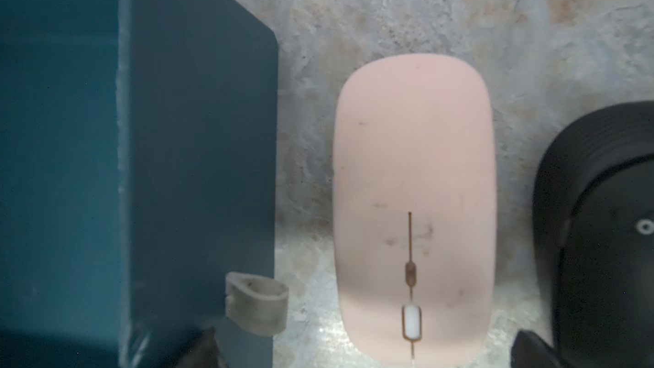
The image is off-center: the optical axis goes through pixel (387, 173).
where is the pink mouse relative to the camera? answer as x, y, z in centimetres, using x right, y down, z forward. -> (1.4, 1.1, 10.4)
